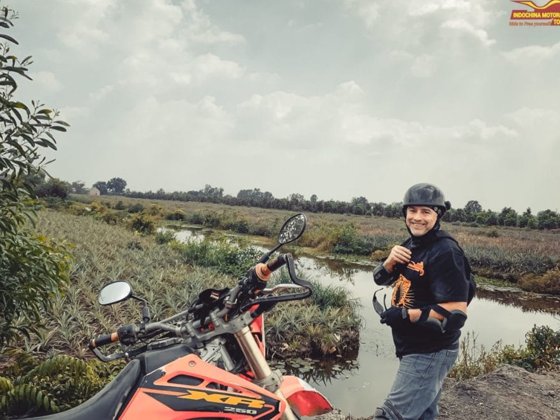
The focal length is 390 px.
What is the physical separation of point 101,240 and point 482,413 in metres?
10.7

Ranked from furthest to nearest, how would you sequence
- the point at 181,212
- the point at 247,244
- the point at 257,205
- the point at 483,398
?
1. the point at 257,205
2. the point at 181,212
3. the point at 247,244
4. the point at 483,398

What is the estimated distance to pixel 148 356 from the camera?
47.8 inches

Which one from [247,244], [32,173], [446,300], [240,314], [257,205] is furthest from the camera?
[257,205]

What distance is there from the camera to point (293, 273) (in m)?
1.29

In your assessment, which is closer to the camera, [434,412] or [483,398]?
[434,412]

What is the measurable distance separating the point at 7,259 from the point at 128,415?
2.42 meters

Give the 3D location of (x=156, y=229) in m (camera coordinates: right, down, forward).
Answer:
(-5.52, 0.87, 17.45)

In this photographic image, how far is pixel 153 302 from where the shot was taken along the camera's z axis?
6.74 metres

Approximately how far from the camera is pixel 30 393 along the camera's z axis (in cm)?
283

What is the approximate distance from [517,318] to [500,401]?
5.43 m

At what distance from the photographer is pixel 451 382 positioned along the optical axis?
184 inches

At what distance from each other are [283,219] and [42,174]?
86.9 feet

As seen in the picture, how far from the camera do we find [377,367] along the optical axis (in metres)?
5.88

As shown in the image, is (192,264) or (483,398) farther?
(192,264)

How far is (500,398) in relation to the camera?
155 inches

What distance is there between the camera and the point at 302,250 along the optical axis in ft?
57.0

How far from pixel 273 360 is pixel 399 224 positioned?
89.2 ft

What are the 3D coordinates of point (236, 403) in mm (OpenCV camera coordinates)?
(-138, 610, 1227)

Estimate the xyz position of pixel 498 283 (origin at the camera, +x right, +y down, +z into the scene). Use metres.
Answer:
(6.81, 2.28, 11.99)

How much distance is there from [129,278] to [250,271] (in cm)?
758

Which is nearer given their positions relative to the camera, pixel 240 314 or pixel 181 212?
pixel 240 314

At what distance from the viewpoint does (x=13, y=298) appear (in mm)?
3072
